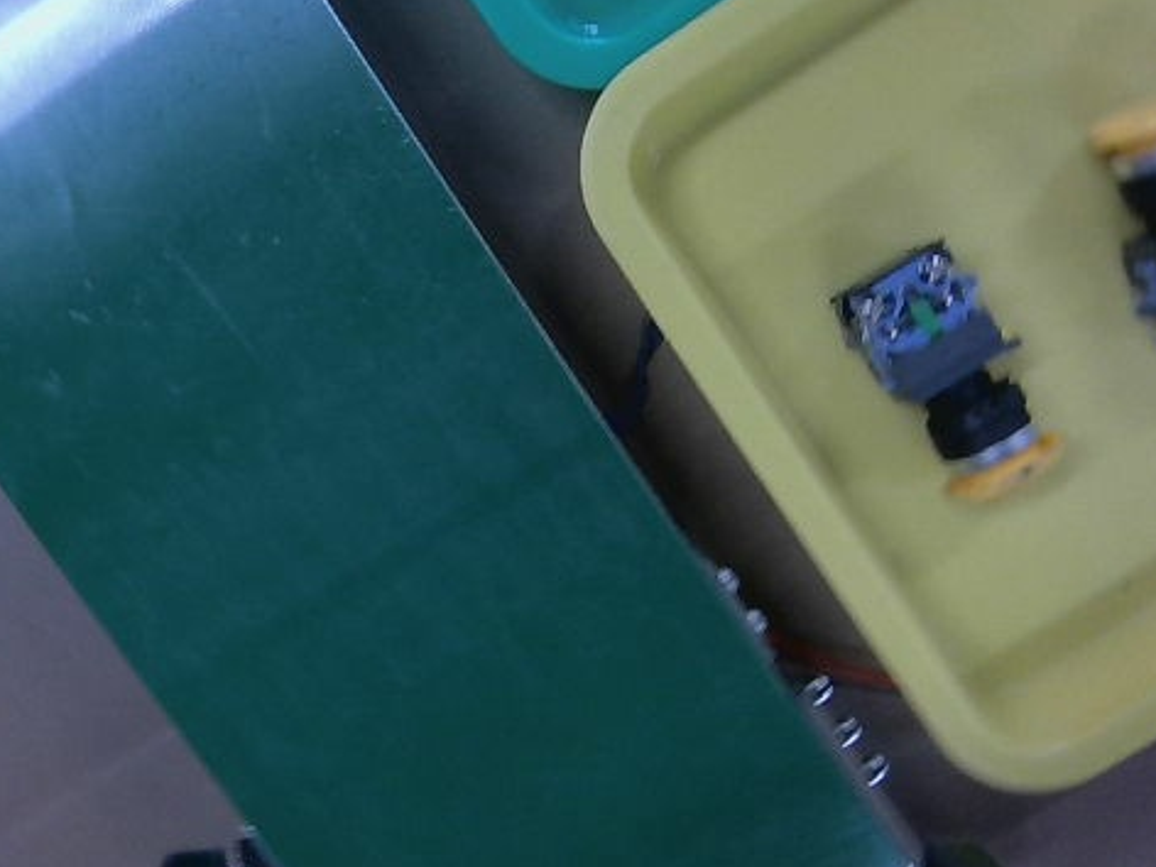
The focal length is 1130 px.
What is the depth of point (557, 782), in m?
0.32
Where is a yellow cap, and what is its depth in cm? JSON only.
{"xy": [988, 486], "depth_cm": 34.3}
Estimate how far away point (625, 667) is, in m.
0.31
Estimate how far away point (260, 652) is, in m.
0.32
